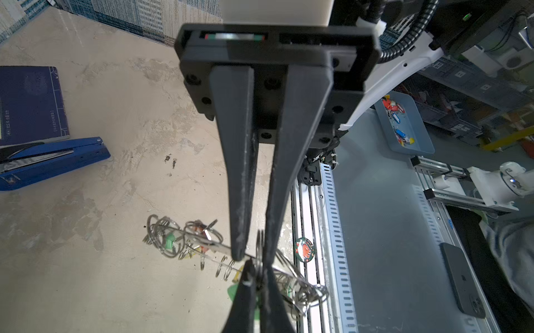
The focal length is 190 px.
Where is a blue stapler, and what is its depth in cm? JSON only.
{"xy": [52, 161], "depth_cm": 32.4}
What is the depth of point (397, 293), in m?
0.452
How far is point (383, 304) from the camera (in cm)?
42.9
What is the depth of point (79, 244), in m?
0.312
